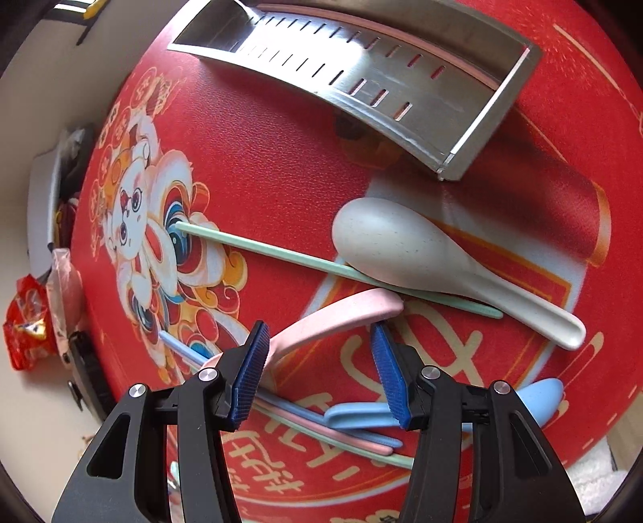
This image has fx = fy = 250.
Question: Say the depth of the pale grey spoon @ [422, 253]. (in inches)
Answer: 3.8 in or so.

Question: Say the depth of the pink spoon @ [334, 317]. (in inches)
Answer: 4.6 in or so.

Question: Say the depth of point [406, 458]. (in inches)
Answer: 4.6 in or so.

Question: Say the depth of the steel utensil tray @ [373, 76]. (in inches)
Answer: 4.4 in or so.

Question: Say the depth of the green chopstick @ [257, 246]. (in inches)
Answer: 5.9 in or so.

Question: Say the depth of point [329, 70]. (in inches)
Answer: 4.8 in or so.

